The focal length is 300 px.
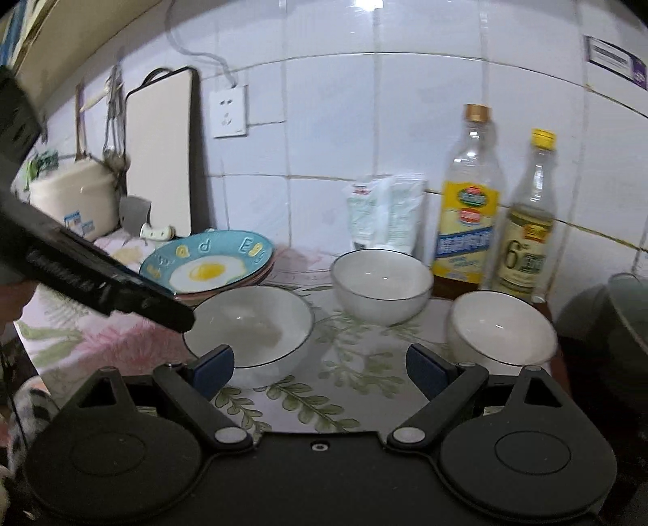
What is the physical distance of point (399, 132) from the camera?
38.2cm

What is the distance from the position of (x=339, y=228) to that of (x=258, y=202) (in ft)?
0.545

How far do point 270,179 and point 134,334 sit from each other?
0.344m

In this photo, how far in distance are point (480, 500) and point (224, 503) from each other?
0.042 m

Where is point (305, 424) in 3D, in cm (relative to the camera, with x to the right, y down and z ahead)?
(-1.2, 12.1, 23.6)

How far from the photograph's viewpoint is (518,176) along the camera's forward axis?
12.93 inches

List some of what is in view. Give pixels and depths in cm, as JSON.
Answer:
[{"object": "blue fried-egg plate", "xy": [208, 263], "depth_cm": 44.9}, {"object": "wall", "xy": [331, 121], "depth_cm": 41.7}, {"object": "cutting board", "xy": [160, 162], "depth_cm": 55.4}, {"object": "white packet", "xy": [384, 215], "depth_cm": 41.5}]

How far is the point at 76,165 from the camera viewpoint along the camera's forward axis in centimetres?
54.9

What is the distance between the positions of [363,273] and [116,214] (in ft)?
2.288

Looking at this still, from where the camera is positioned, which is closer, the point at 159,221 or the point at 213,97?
the point at 213,97

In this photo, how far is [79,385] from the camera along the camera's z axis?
0.804ft

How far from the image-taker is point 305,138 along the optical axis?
44.8 cm

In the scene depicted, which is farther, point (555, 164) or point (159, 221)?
point (159, 221)

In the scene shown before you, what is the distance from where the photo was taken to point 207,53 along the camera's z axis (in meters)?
0.429

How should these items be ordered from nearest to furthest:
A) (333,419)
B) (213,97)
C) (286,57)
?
1. (333,419)
2. (286,57)
3. (213,97)

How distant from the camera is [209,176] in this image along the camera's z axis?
568 mm

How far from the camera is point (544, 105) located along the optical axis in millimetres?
264

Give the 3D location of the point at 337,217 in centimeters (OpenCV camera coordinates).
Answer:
(2.9, -10.6, 49.1)
